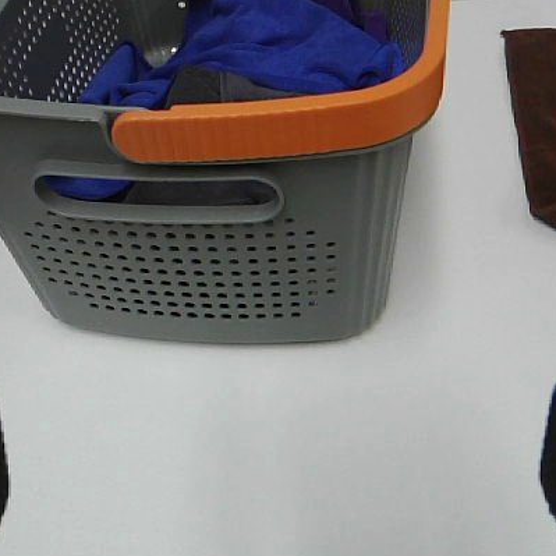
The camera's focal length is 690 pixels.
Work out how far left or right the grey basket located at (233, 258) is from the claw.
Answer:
Left 1.6 cm
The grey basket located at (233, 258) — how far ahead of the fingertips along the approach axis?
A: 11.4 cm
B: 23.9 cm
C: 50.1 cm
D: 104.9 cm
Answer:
B
